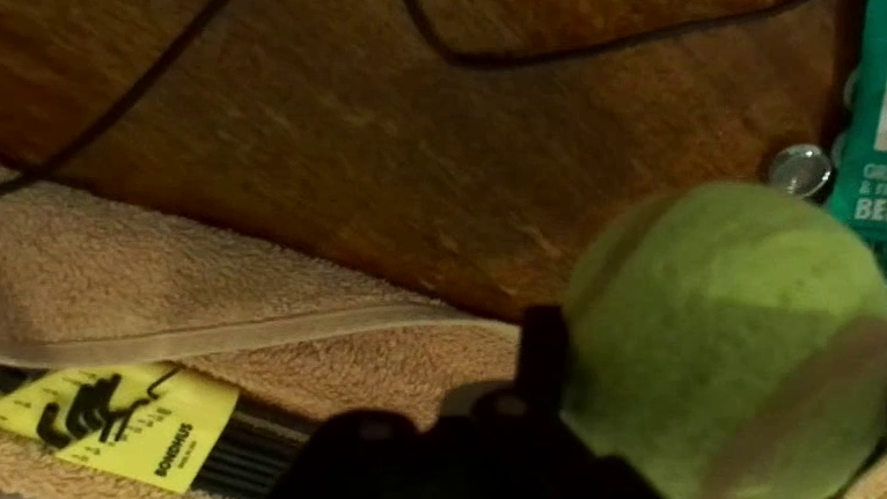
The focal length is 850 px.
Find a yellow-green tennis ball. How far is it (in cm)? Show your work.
Location: (728, 299)
Edge pixels: (591, 247), (873, 446)
Size in pixels = sqrt((873 - 591)^2 + (446 - 247)^2) = 345 px
Actual size ≈ 5.9 cm
Depth = focal length * actual size / size in pixels = 850 * 5.9 / 345 = 14.5 cm
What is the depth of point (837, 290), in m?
0.14
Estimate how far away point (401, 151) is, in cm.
25.7
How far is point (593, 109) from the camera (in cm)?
25.3
